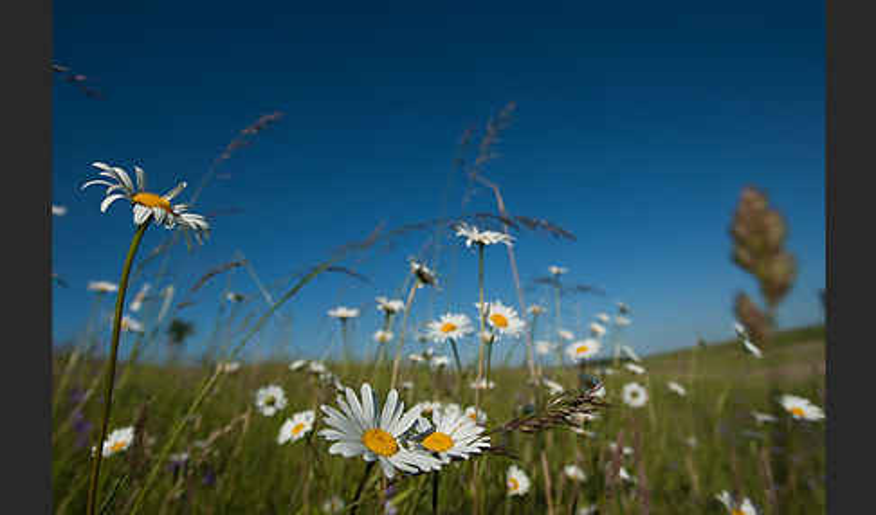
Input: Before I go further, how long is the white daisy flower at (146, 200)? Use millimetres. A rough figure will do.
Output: 53 millimeters
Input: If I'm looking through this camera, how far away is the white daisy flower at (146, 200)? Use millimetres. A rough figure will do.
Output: 198 millimeters
